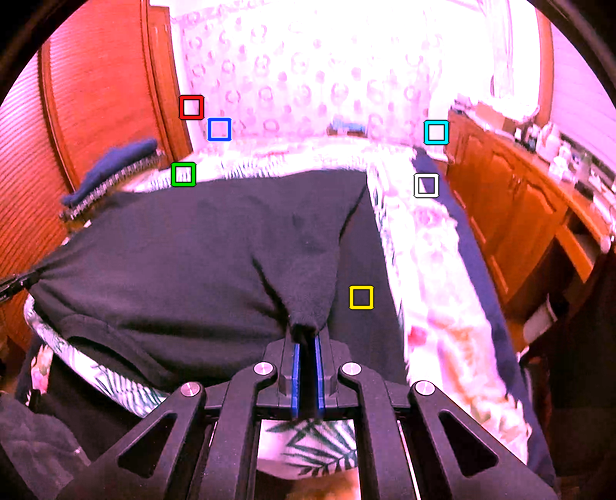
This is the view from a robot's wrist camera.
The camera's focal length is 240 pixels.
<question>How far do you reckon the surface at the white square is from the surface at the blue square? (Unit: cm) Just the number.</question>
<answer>203.0</answer>
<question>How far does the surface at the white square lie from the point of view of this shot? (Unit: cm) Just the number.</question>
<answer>92.9</answer>
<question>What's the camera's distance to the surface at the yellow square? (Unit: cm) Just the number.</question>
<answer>20.1</answer>
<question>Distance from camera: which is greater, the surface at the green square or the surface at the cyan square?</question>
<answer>surface at the cyan square</answer>
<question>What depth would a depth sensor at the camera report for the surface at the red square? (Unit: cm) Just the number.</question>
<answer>181.8</answer>
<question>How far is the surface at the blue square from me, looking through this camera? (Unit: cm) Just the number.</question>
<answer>201.5</answer>
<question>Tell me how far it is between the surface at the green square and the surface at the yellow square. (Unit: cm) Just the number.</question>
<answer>49.0</answer>
